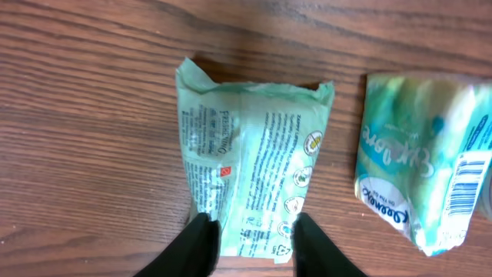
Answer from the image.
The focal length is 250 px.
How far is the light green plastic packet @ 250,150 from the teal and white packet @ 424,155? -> 7.5 centimeters
